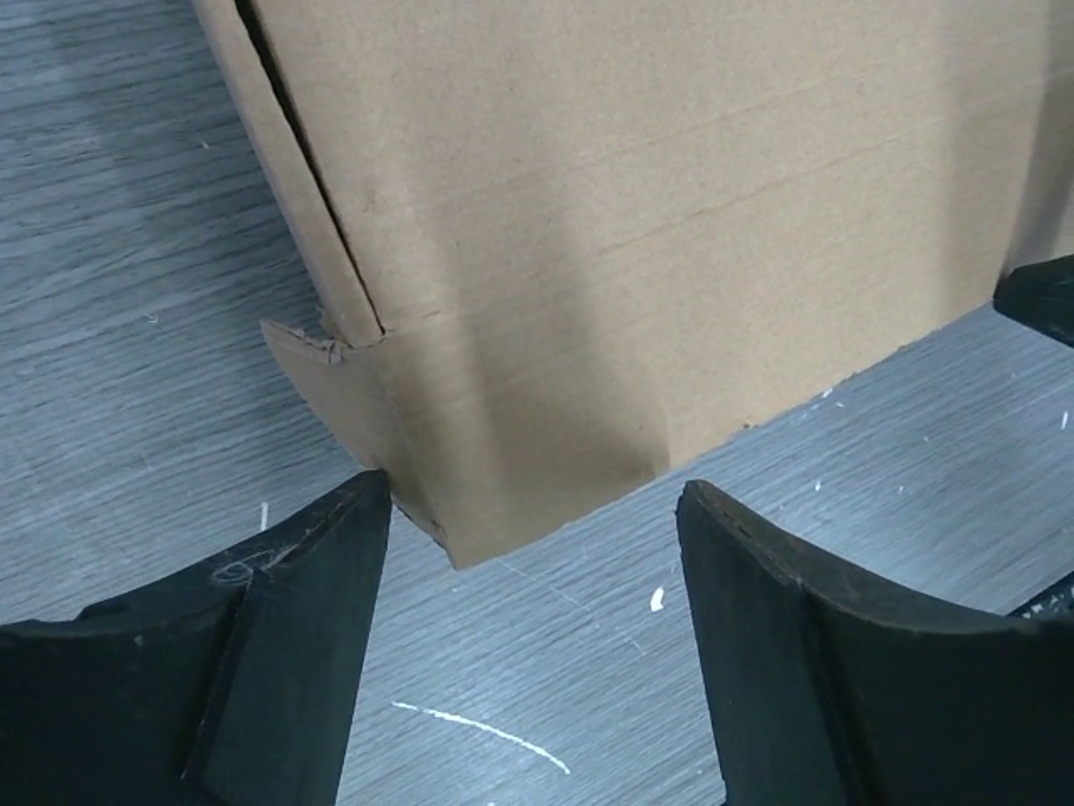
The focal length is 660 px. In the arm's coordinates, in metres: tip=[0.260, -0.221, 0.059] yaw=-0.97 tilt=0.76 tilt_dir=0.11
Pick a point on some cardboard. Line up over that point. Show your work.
Cardboard: at (601, 230)
Spot straight below the gripper: (527, 480)
Offset right in the image: about 0.010 m
Offset up in the image: about 0.055 m
Image right, in the arm's axes = (cos(yaw), sin(yaw)) = (cos(-0.97), sin(-0.97)) = (0.565, -0.825)
Image up, in the arm's axes = (-sin(yaw), cos(yaw)) = (0.825, 0.565)
Move = offset right * image right + offset up * image up = 0.010 * (0.565, -0.825) + 0.055 * (0.825, 0.565) = (0.051, 0.023) m
Goal = tip + move = (0.260, -0.221) + (0.051, 0.023) = (0.311, -0.198) m
Distance to move = sqrt(0.051^2 + 0.023^2) = 0.056 m
Lined up before the move (within 0.02 m)? 0.056 >= 0.02, so no
